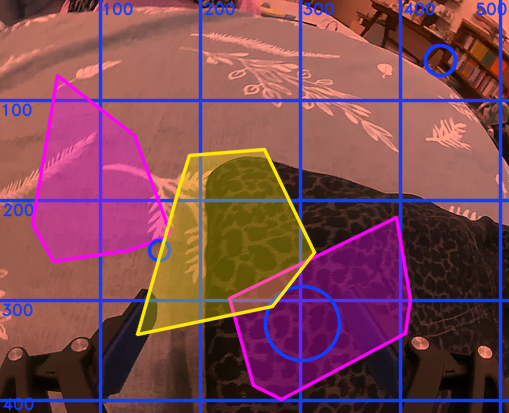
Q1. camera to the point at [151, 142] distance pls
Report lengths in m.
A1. Around 0.214 m

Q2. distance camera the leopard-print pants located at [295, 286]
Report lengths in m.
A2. Around 0.119 m

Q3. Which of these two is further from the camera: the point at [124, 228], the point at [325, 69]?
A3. The point at [325, 69]

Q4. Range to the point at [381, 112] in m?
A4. Around 0.376 m

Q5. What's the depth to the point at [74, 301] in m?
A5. Around 0.120 m

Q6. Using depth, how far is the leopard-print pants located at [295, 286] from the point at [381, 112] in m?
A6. Around 0.378 m

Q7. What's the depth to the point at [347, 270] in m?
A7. Around 0.126 m

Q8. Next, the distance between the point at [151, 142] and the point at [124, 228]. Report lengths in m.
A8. Around 0.091 m

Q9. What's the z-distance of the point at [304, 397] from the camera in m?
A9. Around 0.088 m

